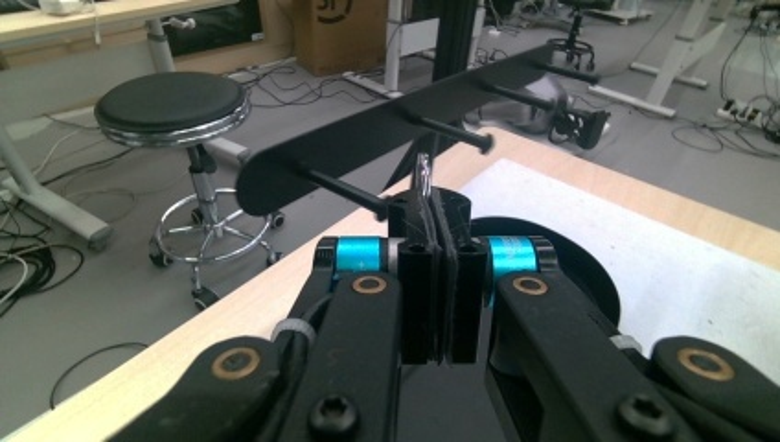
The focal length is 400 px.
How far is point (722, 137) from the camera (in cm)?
216.6
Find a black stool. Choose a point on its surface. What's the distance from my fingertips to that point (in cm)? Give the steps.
Where the fingertips would meet: at (424, 247), depth: about 11.4 cm
Black stool: at (172, 109), depth: about 84.3 cm
Forward = object depth - fingertip depth = 84.3 - 11.4 = 72.9 cm
Right of the fingertips: about -47.3 cm
Down from the fingertips: about -24.4 cm
Distance = sqrt(forward^2 + right^2 + down^2) = sqrt(72.9^2 + (-47.3)^2 + (-24.4)^2) = 90.3 cm
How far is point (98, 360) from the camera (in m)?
0.948
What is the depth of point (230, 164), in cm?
160.6
